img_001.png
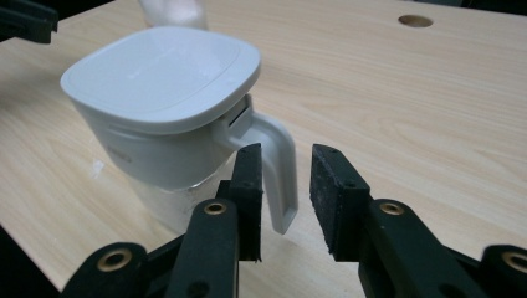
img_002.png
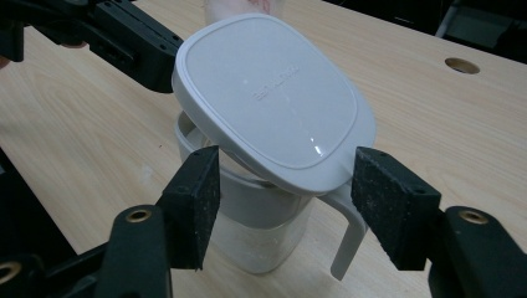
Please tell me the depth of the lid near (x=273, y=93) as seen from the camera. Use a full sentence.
The distance between the lens and the lid near (x=273, y=93) is 4.3 inches.
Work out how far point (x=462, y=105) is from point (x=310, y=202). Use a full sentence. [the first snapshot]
A string stretched from point (x=462, y=105) to point (x=310, y=202) would measure 7.8 inches.
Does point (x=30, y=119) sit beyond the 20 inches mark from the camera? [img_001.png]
No
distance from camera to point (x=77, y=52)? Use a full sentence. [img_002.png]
Looking through the camera, point (x=77, y=52) is about 14.9 inches away.
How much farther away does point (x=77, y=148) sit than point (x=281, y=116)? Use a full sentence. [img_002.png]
With point (x=281, y=116) set to zero depth, point (x=77, y=148) sits at 6.2 inches.
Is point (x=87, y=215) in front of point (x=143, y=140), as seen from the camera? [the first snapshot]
No
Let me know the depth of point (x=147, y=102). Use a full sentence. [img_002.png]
Relative to the camera, point (x=147, y=102) sits at a depth of 12.2 inches.
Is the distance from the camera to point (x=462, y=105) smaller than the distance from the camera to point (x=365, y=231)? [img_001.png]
No
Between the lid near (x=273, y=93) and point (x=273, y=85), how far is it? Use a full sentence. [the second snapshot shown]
A straight line from point (x=273, y=85) to the lid near (x=273, y=93) would be 0.7 inches long.
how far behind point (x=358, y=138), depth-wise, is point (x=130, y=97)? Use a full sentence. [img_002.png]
The distance from the camera to point (x=130, y=97) exceeds that to point (x=358, y=138) by 7.8 inches.
